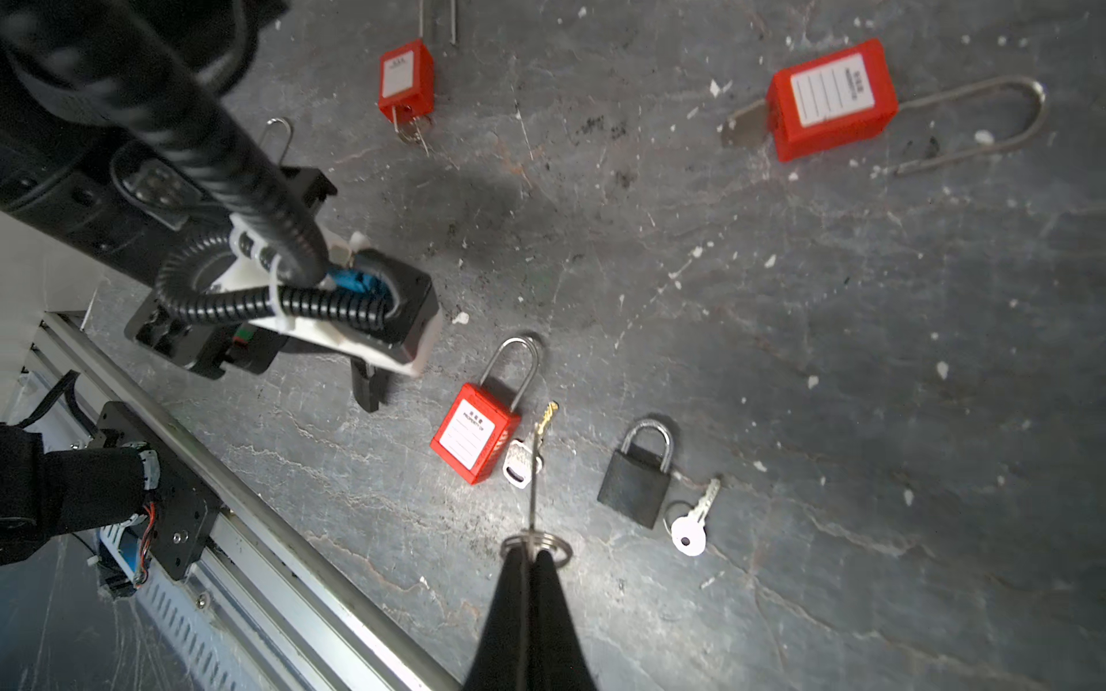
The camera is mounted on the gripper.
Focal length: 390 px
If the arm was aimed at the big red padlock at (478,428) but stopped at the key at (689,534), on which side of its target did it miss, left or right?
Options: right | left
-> right
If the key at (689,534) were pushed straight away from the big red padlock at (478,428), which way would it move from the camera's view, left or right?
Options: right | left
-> right
